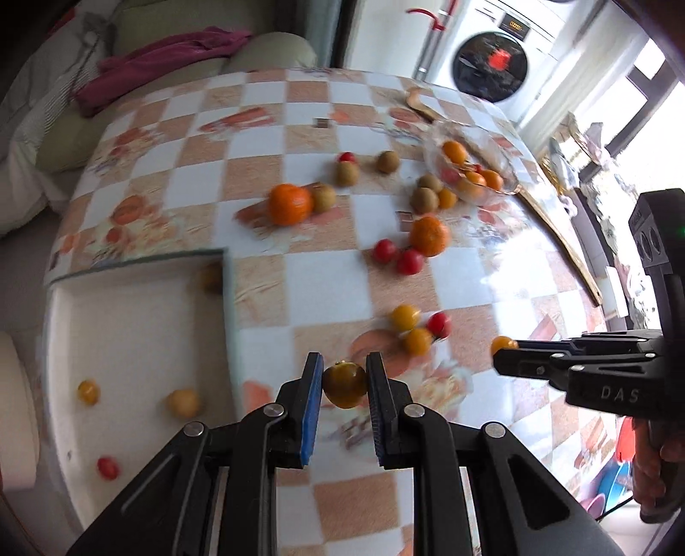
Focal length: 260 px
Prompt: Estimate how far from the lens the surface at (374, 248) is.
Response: 23 cm

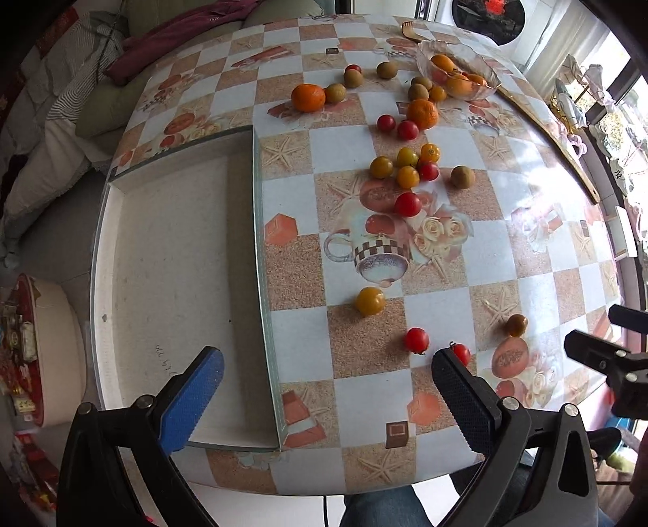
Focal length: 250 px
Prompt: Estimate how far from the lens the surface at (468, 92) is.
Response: 22 cm

